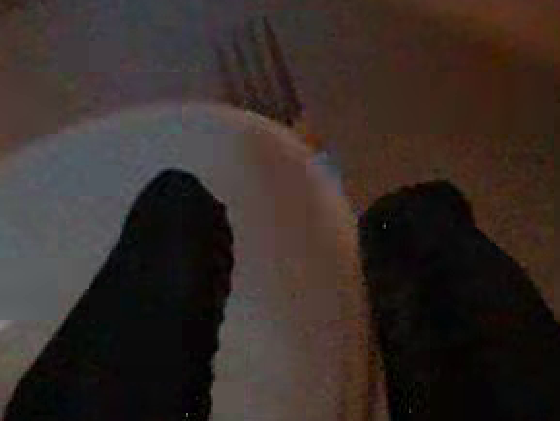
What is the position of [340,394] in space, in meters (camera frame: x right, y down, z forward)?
(0.007, 0.022, 0.096)

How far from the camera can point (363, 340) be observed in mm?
100

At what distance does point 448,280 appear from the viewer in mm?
78

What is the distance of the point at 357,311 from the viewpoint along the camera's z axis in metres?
0.102

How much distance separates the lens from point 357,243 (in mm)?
100

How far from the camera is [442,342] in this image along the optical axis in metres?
0.073

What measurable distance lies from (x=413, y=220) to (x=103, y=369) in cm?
4.0

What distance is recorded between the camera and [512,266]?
8.1 centimetres

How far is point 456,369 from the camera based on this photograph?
0.070 metres

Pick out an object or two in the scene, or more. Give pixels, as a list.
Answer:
- fork (260, 68)

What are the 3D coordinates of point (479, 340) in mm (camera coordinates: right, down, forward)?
(17, 11, 70)

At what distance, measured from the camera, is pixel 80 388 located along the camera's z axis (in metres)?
0.064
